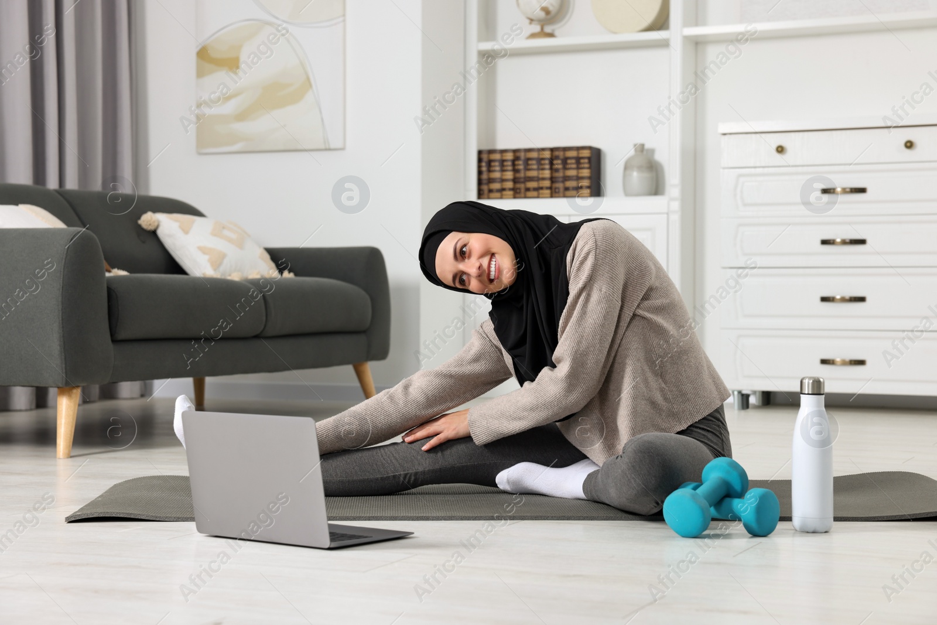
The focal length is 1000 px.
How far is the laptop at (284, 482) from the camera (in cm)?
148.5
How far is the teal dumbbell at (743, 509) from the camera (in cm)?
156.4
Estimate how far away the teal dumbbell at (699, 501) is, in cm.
157.4
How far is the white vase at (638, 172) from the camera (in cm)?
409.4
